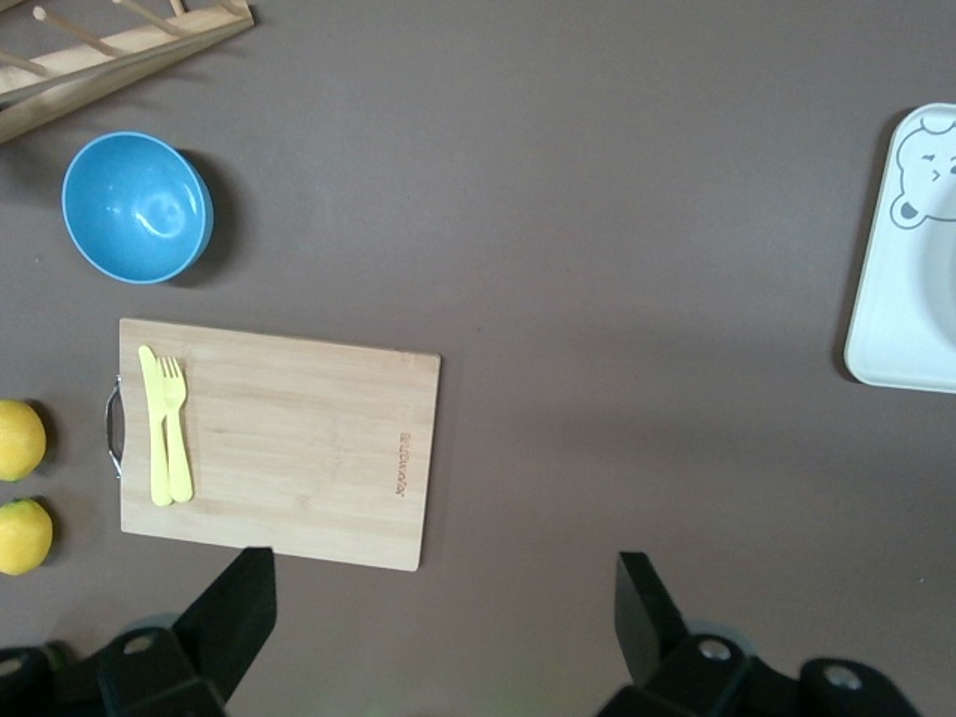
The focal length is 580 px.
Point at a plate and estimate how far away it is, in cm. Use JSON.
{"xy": [901, 342], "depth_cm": 57.4}
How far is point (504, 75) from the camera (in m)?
0.54
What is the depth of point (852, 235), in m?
0.56
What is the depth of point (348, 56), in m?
0.54
